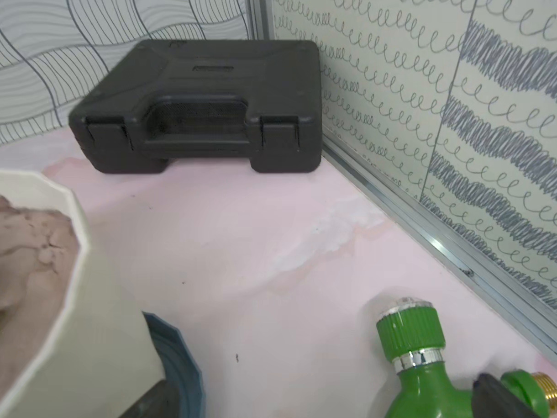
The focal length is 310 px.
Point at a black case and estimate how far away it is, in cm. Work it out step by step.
Location: (190, 98)
Endpoints: (75, 107), (320, 105)
Size in the image = sqrt((320 - 75)^2 + (107 - 105)^2) = 245 px
Actual size ≈ 22.6 cm
Distance = focal length * actual size / size in the image = 310 * 22.6 / 245 = 28.6 cm
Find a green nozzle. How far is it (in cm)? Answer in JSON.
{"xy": [430, 410], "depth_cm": 16.3}
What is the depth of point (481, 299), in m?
0.23
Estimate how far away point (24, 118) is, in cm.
37.9
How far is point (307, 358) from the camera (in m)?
0.20
